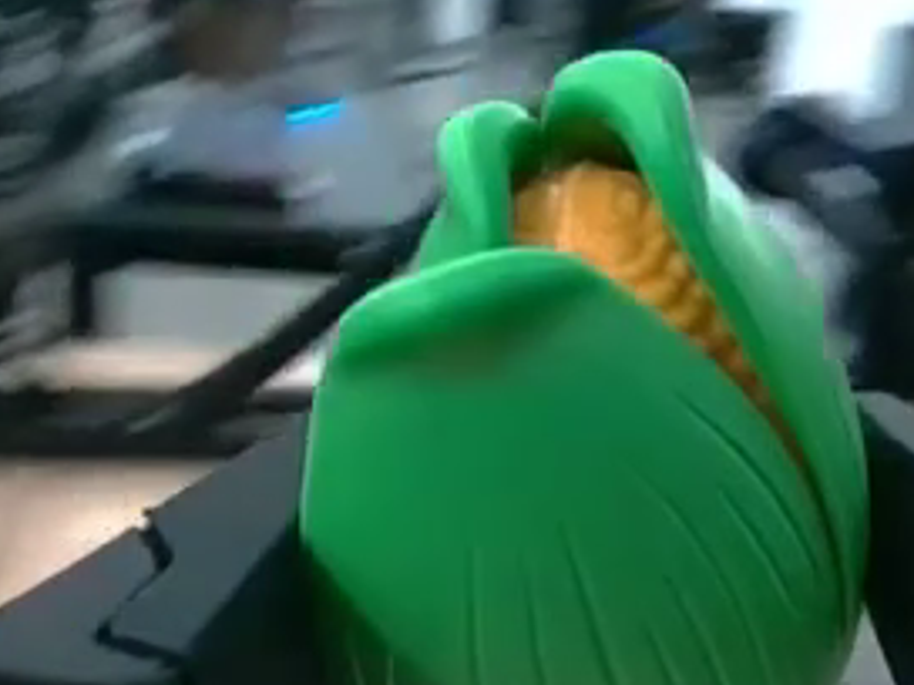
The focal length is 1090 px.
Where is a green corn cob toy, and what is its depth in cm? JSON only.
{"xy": [586, 505], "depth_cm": 7.2}
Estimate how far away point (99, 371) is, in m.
0.692
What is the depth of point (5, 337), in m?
0.611
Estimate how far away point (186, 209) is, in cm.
89.8
